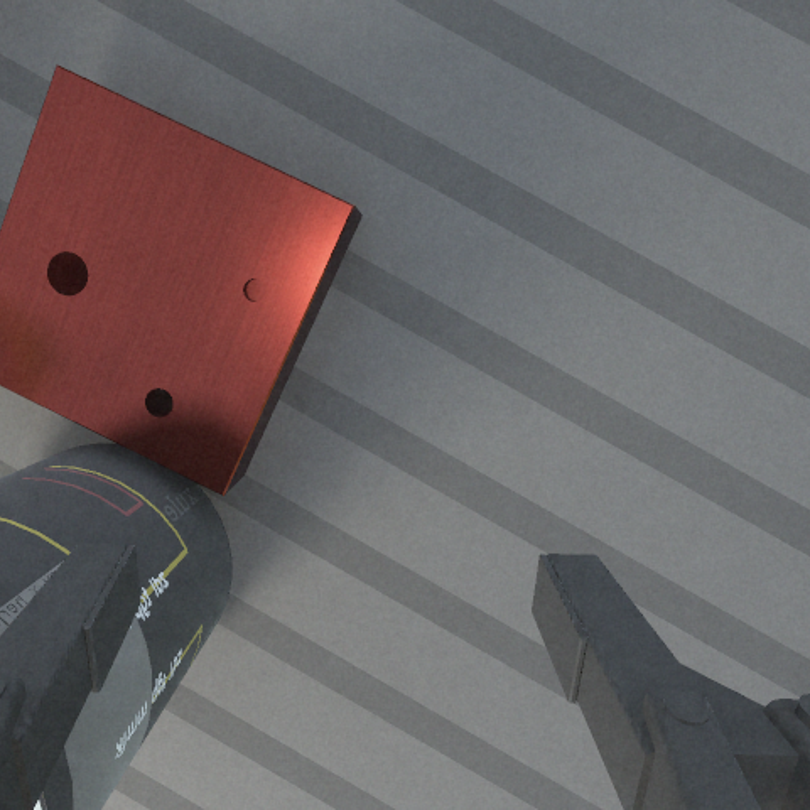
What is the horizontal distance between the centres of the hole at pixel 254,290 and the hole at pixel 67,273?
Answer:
approximately 5.0 cm
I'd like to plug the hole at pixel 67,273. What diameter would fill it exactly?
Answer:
approximately 1.1 cm
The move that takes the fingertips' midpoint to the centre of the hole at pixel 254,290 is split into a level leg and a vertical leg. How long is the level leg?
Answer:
approximately 5.5 cm
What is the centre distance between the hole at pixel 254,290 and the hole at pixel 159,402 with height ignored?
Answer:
approximately 4.0 cm
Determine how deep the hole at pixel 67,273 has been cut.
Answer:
approximately 1.6 cm
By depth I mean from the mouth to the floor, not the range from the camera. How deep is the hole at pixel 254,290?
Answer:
approximately 0.3 cm
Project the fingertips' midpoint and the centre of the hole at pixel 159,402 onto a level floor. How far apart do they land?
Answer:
approximately 5.8 cm
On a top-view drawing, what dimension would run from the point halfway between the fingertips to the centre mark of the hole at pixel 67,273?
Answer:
approximately 9.4 cm
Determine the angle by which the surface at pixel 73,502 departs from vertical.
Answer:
approximately 0 degrees
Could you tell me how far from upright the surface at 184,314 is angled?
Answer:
approximately 90 degrees
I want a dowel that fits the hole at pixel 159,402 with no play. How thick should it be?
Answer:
approximately 0.8 cm
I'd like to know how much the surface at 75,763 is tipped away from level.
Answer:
approximately 90 degrees
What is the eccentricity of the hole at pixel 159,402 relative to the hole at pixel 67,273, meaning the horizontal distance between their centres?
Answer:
approximately 4.1 cm
